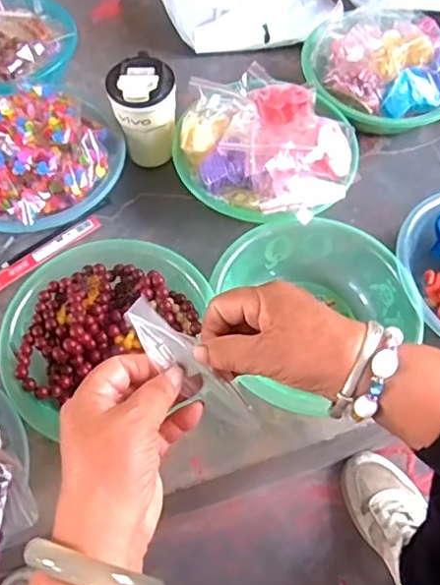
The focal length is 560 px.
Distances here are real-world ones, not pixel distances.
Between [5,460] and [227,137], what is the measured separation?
1.486 feet

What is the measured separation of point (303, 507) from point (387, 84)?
1.955 feet

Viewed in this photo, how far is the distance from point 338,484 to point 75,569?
577 mm

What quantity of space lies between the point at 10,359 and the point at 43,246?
0.636 feet

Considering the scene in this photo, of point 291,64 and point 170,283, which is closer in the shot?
point 170,283

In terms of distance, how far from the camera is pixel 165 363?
0.364 meters

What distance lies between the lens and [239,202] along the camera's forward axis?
2.397ft

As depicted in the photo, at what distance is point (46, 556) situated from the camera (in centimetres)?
27.6

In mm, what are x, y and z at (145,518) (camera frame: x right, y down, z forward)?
(-41, 125, 310)

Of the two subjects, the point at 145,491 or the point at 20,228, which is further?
the point at 20,228

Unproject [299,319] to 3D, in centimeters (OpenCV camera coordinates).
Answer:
(4.7, 1.6, 33.1)

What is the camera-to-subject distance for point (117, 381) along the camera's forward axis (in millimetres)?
347

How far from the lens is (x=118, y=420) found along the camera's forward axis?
305 mm

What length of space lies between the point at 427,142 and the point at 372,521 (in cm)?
54.7

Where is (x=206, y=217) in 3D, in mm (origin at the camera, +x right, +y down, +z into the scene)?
(-19, -103, 764)

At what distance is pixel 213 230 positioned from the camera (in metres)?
0.755

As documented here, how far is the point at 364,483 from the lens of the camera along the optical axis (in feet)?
2.447

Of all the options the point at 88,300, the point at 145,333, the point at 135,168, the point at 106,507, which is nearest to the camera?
the point at 106,507

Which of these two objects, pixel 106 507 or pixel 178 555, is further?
pixel 178 555

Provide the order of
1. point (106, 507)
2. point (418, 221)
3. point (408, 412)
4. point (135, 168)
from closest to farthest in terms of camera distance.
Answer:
point (106, 507)
point (408, 412)
point (418, 221)
point (135, 168)

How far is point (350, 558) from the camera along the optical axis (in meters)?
0.745

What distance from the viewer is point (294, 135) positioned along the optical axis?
709mm

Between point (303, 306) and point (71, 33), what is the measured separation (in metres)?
0.696
